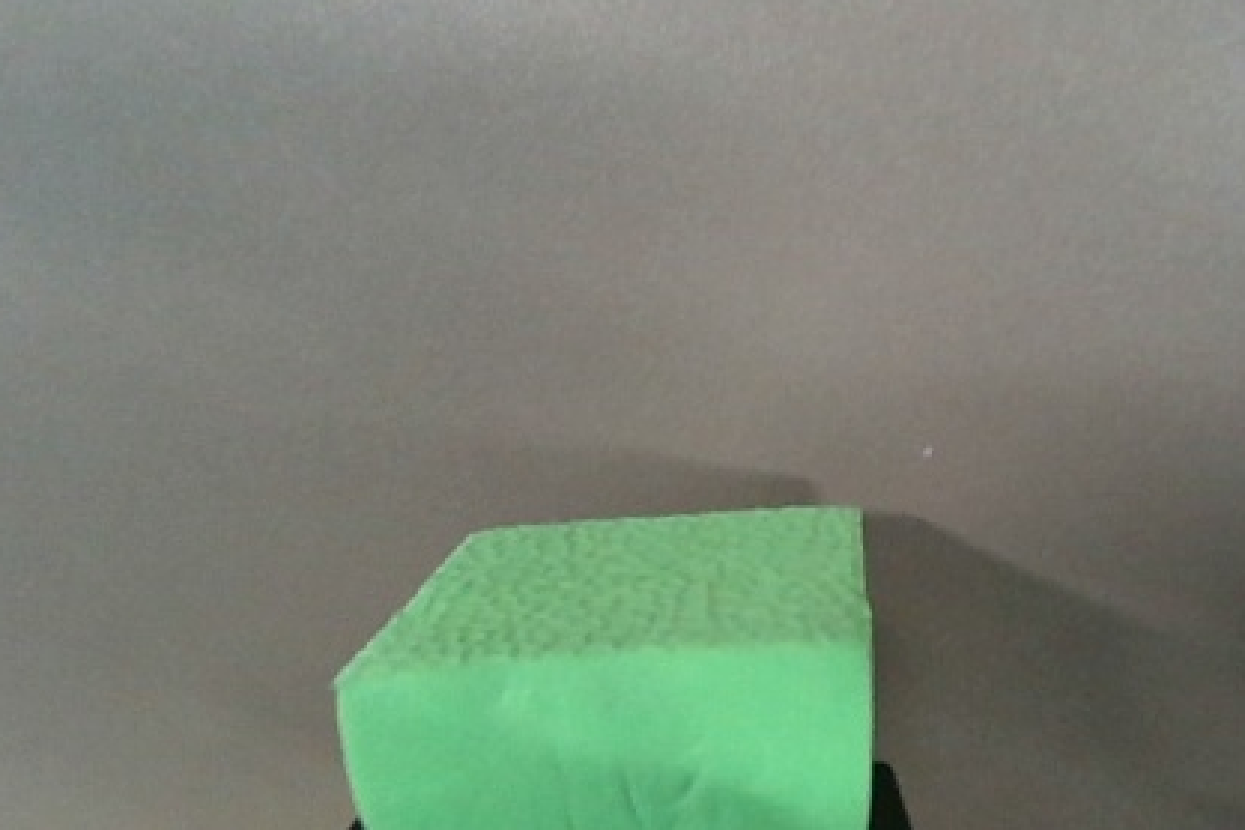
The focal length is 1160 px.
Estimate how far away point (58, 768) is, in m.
0.228
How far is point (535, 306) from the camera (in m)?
0.191
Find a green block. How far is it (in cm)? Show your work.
Pixel: (610, 724)
Opposite edges: (359, 813), (867, 813)
Apparent size = 867 - 359 = 508 px
True size ~ 5.6 cm
Distance = focal length * true size / apparent size = 1160 * 5.6 / 508 = 12.8 cm
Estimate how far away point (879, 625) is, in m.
0.192
